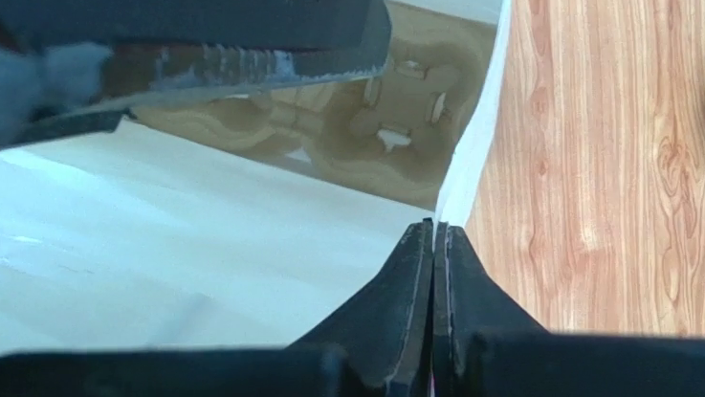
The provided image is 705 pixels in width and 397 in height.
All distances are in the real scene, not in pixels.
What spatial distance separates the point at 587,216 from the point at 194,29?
429 mm

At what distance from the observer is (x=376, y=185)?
1.071ft

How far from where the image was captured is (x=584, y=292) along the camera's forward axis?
1.499ft

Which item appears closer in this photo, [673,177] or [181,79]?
[181,79]

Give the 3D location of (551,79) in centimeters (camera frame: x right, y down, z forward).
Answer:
(14.2, -8.4, 42.2)

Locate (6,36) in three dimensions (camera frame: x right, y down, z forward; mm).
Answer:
(-24, -11, 45)

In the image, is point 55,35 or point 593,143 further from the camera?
point 593,143

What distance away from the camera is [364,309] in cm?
9.3

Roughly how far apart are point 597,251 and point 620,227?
0.03 meters

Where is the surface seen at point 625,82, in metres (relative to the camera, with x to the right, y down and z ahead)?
(0.199, -0.084, 0.425)

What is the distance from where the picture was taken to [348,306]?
3.71 inches

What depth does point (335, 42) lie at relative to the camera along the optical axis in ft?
0.31

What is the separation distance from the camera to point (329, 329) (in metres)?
0.09

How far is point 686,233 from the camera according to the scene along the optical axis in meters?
0.45

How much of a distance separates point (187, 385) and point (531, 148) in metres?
0.42

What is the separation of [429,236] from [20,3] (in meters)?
0.10

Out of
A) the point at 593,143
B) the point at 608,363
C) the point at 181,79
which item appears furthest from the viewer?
the point at 593,143

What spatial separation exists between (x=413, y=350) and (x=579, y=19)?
39.8cm

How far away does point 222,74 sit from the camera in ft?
0.22

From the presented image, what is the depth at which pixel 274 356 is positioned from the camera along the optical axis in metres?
0.04

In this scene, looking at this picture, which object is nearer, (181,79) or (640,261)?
(181,79)

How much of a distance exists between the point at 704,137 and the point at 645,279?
0.388 feet

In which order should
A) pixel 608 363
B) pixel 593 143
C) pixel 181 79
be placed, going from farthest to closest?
pixel 593 143
pixel 181 79
pixel 608 363
